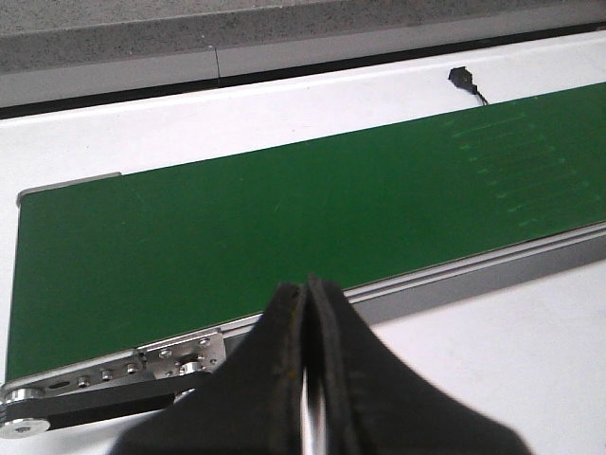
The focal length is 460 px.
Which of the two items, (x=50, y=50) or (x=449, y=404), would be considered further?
(x=50, y=50)

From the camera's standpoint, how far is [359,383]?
73mm

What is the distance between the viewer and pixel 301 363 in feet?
0.300

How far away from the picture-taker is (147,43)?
0.491m

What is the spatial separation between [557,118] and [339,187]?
0.727ft

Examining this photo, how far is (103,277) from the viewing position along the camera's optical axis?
0.321 metres

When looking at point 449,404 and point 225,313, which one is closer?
point 449,404

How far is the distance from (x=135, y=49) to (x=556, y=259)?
45.0 centimetres

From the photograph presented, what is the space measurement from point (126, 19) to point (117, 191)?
0.676 ft

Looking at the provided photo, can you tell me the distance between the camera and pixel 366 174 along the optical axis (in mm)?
383

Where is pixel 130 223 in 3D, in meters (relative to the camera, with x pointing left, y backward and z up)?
(0.130, -0.350, -0.013)

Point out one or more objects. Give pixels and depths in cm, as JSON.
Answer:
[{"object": "aluminium side rail", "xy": [492, 270], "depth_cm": 35.9}]

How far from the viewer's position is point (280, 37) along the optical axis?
0.527m

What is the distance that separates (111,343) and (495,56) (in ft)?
1.864

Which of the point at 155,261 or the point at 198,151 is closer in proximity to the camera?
the point at 155,261

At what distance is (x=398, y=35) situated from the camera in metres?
0.576

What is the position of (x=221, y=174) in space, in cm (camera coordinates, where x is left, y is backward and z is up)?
(6.8, -38.1, 2.6)

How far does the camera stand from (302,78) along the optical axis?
57.7 centimetres
